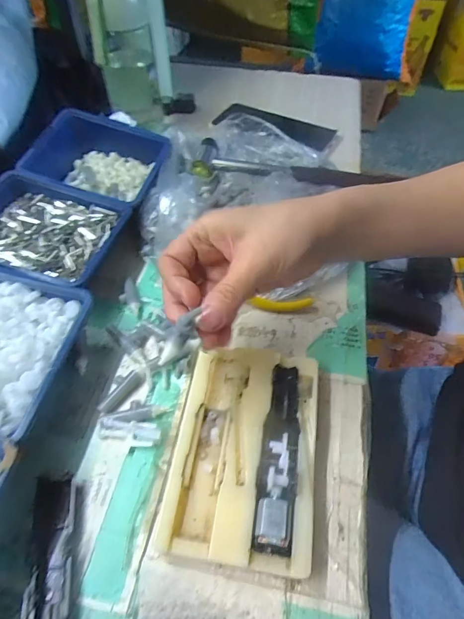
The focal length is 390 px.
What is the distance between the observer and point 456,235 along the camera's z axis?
29.2cm

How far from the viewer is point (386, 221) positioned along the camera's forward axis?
265 millimetres

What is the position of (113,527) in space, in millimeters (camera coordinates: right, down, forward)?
(-74, 135, 242)

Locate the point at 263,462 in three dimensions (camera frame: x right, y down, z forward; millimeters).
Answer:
(20, 97, 247)

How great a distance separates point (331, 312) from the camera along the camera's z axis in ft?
1.139

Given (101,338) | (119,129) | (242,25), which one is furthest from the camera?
(242,25)

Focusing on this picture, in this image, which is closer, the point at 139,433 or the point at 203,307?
the point at 203,307

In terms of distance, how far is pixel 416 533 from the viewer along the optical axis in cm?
30.1

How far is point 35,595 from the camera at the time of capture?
0.213 metres

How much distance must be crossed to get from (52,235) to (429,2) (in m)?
2.355

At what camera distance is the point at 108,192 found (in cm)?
41.4

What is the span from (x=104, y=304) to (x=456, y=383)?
1.115 feet

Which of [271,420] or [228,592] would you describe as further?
[271,420]

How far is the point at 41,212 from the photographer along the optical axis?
36.0 centimetres

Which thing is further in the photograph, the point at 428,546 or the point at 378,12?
the point at 378,12

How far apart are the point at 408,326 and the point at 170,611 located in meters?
0.569

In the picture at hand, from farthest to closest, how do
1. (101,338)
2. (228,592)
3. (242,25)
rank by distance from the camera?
1. (242,25)
2. (101,338)
3. (228,592)

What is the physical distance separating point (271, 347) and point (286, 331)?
0.021 m

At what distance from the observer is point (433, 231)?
284mm

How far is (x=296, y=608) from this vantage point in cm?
21.9

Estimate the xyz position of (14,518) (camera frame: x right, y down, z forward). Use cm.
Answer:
(-13.8, 13.2, 24.7)

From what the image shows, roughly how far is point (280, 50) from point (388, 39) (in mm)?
1364

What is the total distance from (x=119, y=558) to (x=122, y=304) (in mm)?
193
